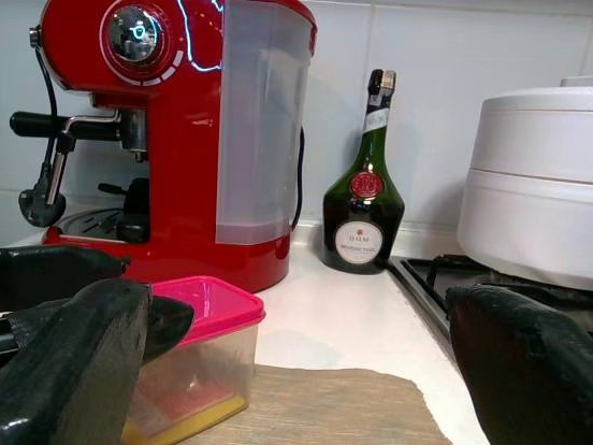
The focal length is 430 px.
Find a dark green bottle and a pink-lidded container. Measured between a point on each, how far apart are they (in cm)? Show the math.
Dark green bottle: pixel (364, 203), depth ≈ 51.7 cm
Pink-lidded container: pixel (197, 386), depth ≈ 21.9 cm
Difference in the image plane ≈ 20.0 cm
Depth difference = 51.7 - 21.9 = 29.8 cm
Straight-line distance = sqrt(difference in the image plane^2 + depth difference^2) = sqrt(20.0^2 + 29.8^2) = 35.9 cm
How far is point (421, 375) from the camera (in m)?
0.310
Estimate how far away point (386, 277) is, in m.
0.541
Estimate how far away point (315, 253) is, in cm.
61.4
